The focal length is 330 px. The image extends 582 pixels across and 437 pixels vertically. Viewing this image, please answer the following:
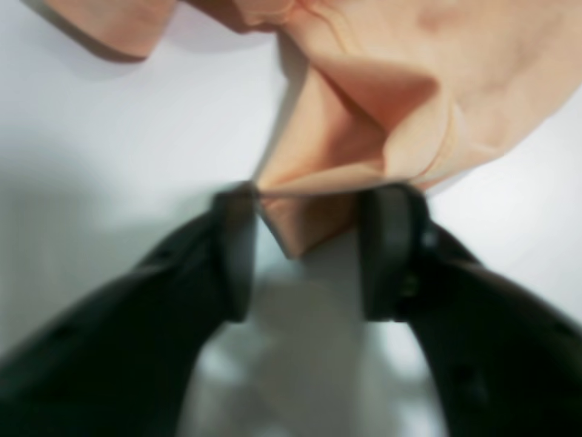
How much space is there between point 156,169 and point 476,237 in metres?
0.119

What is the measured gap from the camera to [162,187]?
121 mm

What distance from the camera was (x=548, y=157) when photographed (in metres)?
0.120

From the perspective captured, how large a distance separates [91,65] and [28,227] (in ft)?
0.214

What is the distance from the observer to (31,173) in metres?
0.124

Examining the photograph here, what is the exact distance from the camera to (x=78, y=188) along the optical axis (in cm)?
12.2

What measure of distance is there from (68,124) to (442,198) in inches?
5.57

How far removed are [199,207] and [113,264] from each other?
3.4 cm

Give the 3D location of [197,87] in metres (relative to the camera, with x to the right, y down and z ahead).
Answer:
(-0.035, -0.050, 0.129)

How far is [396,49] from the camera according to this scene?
120 millimetres

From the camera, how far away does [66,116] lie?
0.422 feet

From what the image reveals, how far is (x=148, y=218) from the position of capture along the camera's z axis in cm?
11.8

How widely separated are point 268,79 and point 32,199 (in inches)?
3.72

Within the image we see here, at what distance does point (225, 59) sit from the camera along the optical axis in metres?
0.131

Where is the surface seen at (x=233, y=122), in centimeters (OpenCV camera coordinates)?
(-2.1, -3.6, 12.5)

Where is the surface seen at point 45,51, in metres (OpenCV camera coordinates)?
(-0.095, -0.065, 0.136)

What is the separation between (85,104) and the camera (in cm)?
12.9
